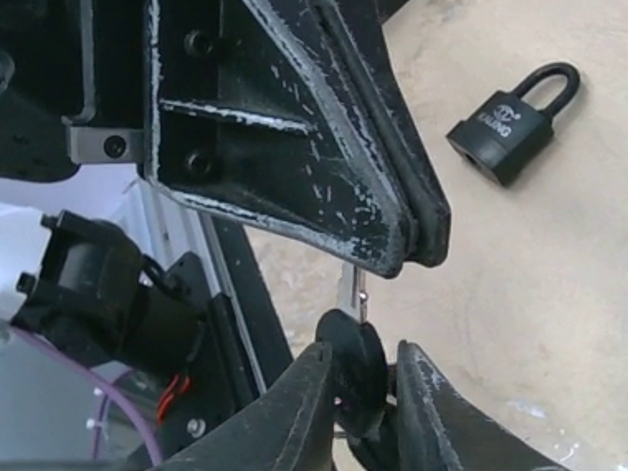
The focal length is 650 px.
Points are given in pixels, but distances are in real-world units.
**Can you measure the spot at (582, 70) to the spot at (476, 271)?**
153 mm

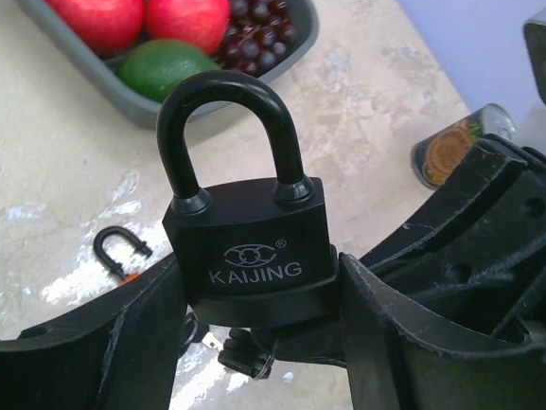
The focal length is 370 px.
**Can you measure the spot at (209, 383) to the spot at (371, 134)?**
344 mm

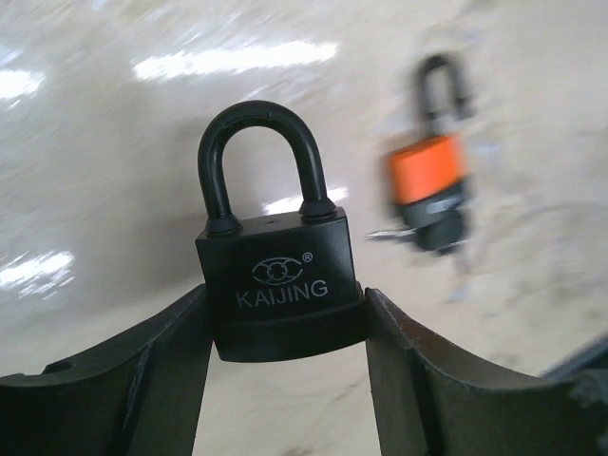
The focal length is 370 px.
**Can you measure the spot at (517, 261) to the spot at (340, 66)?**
224 mm

